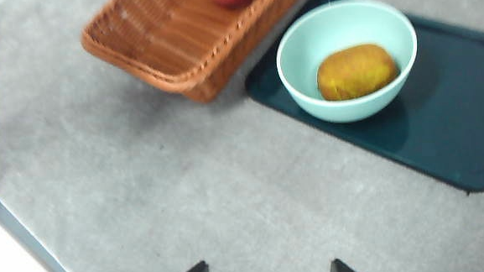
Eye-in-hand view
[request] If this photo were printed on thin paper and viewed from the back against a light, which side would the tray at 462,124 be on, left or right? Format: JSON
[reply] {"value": "left"}
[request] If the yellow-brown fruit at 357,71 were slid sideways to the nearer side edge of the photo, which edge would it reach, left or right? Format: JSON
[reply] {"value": "right"}
